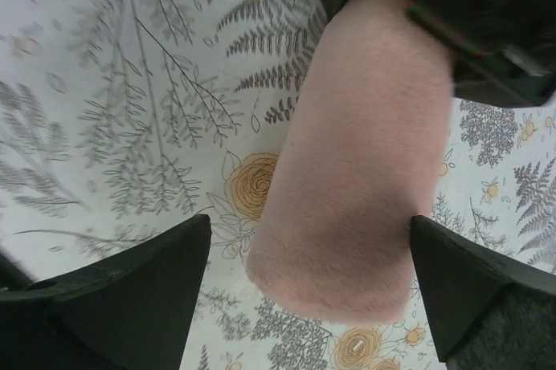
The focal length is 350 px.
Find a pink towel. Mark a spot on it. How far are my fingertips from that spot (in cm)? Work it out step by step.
Where the fingertips would meet: pixel (308, 222), depth ≈ 14.9 cm
Pink towel: pixel (329, 266), depth ≈ 14.3 cm
Ahead = object depth - fingertip depth = 14.3 - 14.9 = -0.6 cm
Right of the fingertips ≈ 0.9 cm
Down from the fingertips ≈ 1.7 cm
Straight-line distance = √(ahead² + right² + down²) = √((-0.6)² + 0.9² + 1.7²) = 2.0 cm
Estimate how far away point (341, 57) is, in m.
0.141
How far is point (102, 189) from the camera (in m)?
0.165
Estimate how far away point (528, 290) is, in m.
0.071
